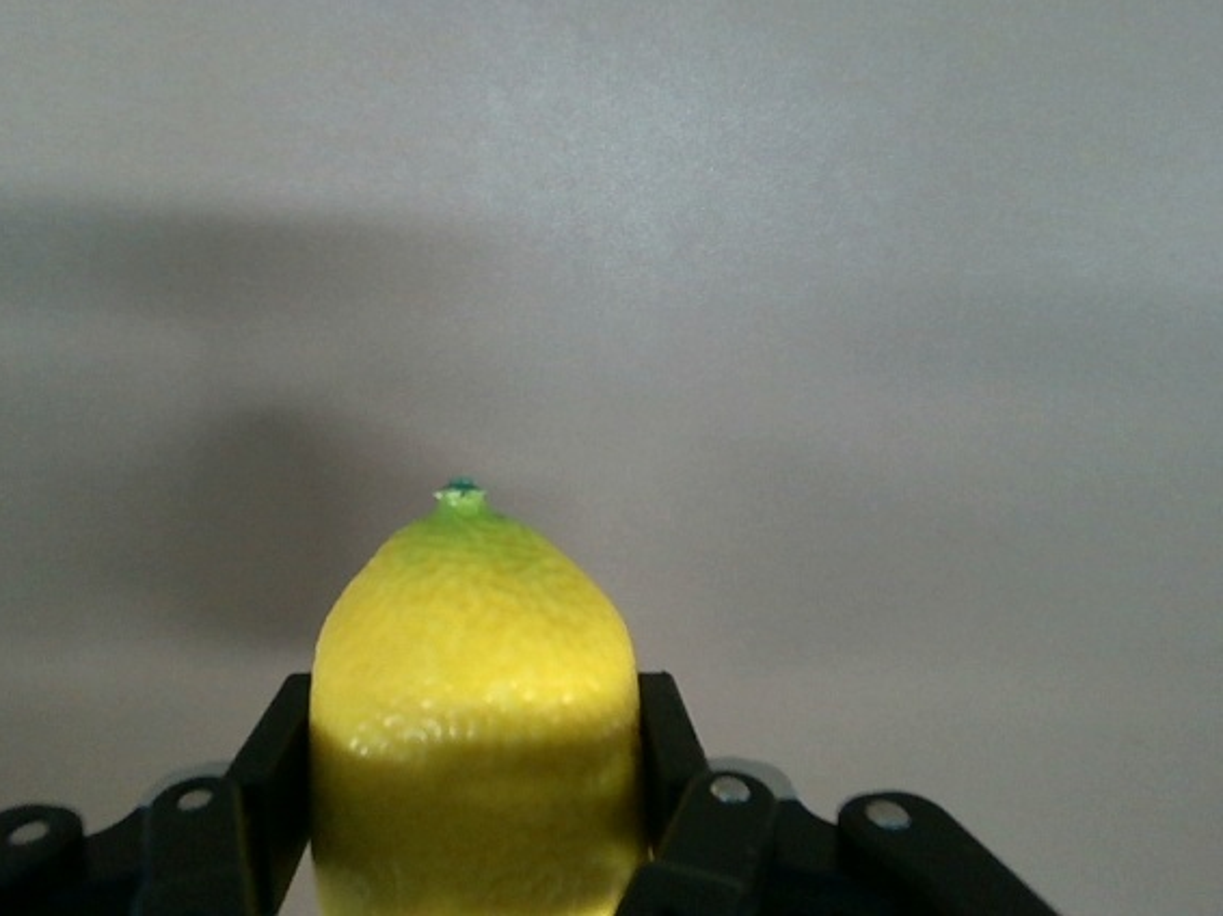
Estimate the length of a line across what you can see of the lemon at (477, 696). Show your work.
Real span: about 5.0 cm
Endpoints: (312, 696), (636, 696)
Span in pixels = 636 - 312 = 324 px
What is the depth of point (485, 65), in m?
0.251
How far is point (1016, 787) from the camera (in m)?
0.330
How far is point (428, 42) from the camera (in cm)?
24.8
